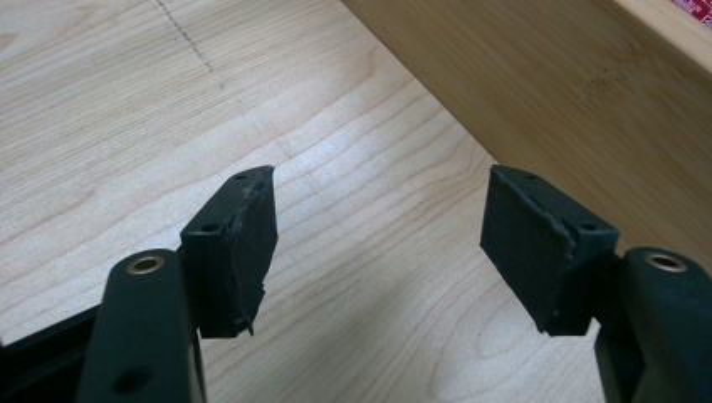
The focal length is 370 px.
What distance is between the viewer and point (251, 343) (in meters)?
0.118

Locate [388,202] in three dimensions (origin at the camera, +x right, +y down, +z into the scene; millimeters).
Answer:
(13, 0, 143)

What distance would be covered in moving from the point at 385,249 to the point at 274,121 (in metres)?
0.071

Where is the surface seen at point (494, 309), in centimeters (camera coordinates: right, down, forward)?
(4.9, 3.8, 12.9)

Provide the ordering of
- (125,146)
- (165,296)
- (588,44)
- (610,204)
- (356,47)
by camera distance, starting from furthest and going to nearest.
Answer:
(356,47)
(125,146)
(610,204)
(588,44)
(165,296)

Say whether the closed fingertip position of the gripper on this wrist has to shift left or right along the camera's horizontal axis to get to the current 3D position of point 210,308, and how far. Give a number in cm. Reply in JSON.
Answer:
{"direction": "left", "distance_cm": 3.4}

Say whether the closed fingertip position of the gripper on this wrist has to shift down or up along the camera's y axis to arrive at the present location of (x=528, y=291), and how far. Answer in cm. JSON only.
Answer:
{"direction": "down", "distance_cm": 2.5}

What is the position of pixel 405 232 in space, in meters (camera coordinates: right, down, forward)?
(0.019, 0.012, 0.138)

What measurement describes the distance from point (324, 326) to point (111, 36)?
16.2 centimetres

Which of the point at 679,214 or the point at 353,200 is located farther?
the point at 353,200

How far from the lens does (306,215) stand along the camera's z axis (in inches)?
5.43

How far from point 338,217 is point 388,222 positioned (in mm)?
19

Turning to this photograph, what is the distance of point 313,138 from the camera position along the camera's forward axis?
0.152 metres

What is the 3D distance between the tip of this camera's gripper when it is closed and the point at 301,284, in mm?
46

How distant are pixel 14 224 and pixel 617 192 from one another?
8.05 inches

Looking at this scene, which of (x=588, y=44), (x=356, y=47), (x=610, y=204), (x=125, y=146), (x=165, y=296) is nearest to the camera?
(x=165, y=296)

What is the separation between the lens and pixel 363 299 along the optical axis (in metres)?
0.127

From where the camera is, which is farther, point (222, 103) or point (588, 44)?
point (222, 103)

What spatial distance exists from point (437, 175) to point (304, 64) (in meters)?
0.080

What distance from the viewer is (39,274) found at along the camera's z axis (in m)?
0.121

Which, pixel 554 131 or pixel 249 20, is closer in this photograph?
pixel 554 131

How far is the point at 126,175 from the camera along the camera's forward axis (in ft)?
0.454

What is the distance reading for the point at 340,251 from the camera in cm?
13.3

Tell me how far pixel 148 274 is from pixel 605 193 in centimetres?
13.2

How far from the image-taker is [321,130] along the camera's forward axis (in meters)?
0.154

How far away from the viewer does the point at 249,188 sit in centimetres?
8.7

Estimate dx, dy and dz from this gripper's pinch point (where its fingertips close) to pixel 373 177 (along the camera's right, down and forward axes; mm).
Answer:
(2, -5, 39)
